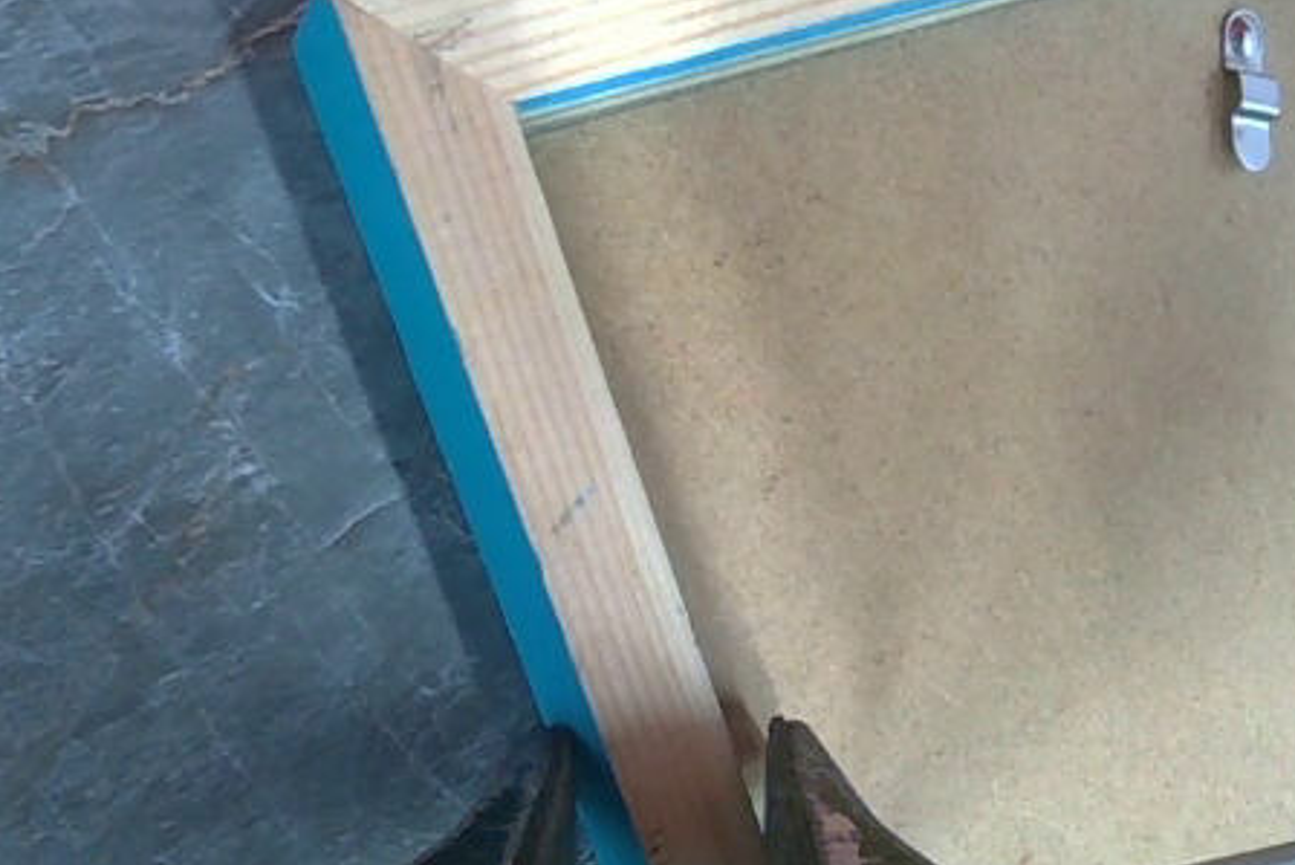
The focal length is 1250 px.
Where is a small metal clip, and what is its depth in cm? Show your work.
Pixel: (1241, 27)
Endpoints: (1245, 9), (1262, 167)
Apparent span = √((1262 - 1245)² + (167 - 9)²) = 159 px
Real span ≈ 2.2 cm
Depth = focal length × real span / apparent span = 1250 × 2.2 / 159 = 17.3 cm
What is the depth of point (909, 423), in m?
0.160
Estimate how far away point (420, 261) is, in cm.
12.4
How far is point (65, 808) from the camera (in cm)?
13.0
